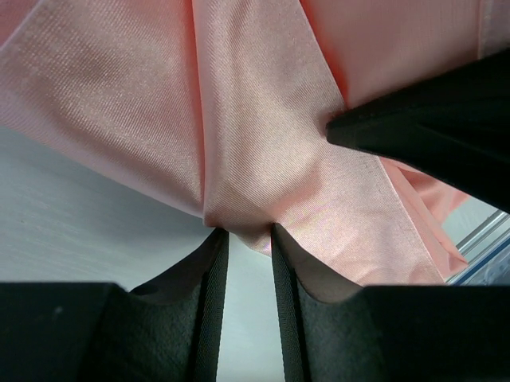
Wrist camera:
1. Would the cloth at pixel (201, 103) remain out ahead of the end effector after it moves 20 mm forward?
No.
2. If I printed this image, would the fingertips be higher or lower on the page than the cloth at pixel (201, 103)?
Lower.
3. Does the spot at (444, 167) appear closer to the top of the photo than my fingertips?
Yes.
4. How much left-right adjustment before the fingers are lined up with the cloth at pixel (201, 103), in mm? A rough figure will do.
15 mm to the left.
